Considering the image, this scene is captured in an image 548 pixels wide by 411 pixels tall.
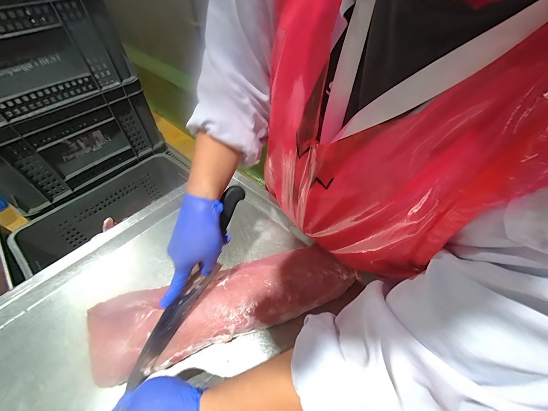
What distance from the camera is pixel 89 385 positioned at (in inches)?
14.56

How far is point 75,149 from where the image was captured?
2.388ft

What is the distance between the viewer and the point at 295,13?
0.208m

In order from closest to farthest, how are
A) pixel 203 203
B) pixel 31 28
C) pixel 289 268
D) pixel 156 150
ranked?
pixel 203 203 → pixel 289 268 → pixel 31 28 → pixel 156 150

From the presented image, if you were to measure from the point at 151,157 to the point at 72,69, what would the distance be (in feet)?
1.078

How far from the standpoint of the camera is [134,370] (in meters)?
0.358

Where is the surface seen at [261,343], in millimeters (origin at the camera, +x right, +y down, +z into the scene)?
(-22, 244, 413)

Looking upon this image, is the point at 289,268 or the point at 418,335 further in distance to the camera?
the point at 289,268

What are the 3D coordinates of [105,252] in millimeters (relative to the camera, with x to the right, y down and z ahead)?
(-367, 104, 510)

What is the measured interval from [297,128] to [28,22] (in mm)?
722

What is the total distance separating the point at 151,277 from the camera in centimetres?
49.4

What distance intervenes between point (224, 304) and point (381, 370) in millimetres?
254

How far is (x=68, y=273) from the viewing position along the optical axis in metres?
0.475

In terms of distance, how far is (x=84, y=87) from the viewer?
26.91 inches

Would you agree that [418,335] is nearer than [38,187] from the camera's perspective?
Yes

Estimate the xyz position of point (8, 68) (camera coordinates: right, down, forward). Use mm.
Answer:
(-621, -320, 547)

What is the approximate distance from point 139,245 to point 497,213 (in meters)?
0.596

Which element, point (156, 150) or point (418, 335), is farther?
point (156, 150)

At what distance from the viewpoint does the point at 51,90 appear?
2.045 feet

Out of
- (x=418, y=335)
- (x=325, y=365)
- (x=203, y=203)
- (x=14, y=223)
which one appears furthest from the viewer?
(x=14, y=223)

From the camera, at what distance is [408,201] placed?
20.5cm

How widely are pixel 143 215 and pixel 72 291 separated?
0.197 metres

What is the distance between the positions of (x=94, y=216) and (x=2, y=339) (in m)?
0.467
